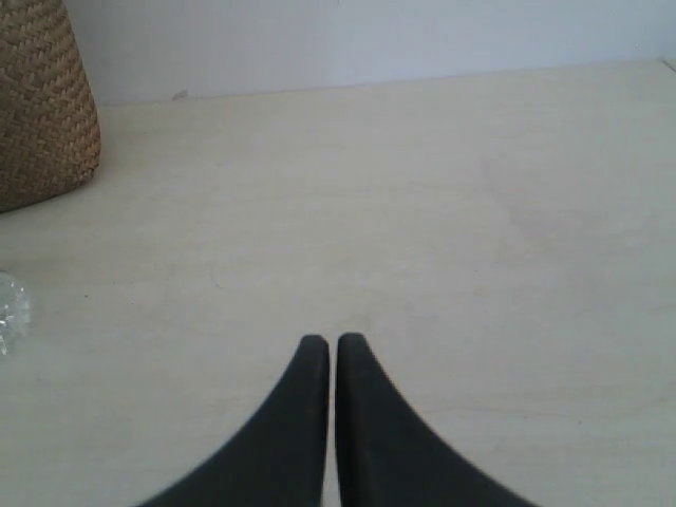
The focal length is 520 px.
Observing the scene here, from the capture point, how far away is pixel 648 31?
2.049 feet

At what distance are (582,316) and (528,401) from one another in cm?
7.8

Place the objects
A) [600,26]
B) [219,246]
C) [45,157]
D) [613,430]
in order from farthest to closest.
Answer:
[600,26] → [45,157] → [219,246] → [613,430]

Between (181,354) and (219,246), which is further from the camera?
(219,246)

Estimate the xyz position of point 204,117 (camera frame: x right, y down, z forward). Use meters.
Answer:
(-0.159, -0.139, 0.632)

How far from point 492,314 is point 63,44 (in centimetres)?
43.6

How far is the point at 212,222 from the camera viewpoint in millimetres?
455

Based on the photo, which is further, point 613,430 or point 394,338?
point 394,338

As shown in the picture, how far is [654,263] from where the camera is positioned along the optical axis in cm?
36.5

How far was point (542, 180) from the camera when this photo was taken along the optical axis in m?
0.460

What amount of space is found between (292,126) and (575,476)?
1.460 feet

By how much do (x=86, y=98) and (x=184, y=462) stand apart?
0.383 m

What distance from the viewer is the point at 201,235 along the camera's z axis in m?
0.441

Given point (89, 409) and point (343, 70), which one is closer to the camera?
point (89, 409)

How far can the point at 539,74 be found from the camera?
2.100 feet

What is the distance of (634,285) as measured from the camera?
1.148 ft

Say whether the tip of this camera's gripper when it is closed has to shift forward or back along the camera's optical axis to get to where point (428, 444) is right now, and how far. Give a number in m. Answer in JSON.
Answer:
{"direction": "back", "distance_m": 0.046}

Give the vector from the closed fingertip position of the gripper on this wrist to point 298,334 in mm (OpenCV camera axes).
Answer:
(-24, 35, 223)

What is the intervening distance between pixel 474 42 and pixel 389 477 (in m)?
0.644

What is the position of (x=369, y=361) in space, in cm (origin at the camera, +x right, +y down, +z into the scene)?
(0.6, 2.5, 9.9)

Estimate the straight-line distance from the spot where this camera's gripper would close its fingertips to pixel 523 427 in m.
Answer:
0.200

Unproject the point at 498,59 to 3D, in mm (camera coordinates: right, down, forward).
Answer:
(200, -213, 645)

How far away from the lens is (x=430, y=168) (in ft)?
1.616

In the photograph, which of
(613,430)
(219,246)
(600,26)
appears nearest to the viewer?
(613,430)

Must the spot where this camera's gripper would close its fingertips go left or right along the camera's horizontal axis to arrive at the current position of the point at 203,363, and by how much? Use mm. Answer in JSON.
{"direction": "left", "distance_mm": 83}

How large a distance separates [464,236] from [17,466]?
32.5 centimetres

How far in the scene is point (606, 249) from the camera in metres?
0.381
